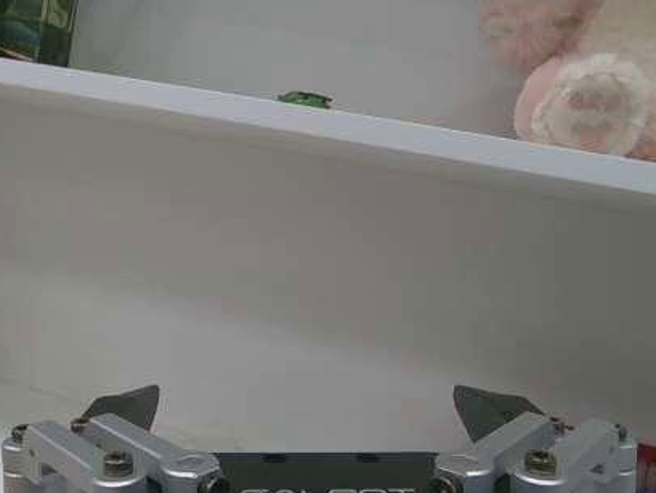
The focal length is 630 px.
In this image, the depth of the spot at pixel (x=140, y=23) is roughly 67.1 centimetres.
Judging by eye, the spot at pixel (x=106, y=196) is 68.9 centimetres from the camera.
Seen from the camera, the spot at pixel (x=92, y=118) lies at a depth of 68.6 centimetres.
In camera coordinates, the spot at pixel (x=202, y=113) has a depth of 42.1 centimetres.
The spot at pixel (x=430, y=344) lies at roughly 64.8 centimetres from the camera.
The spot at pixel (x=316, y=124) lies at roughly 40.9 centimetres from the camera.
In this image, the depth of the spot at pixel (x=32, y=358) is roughly 71.6 centimetres.
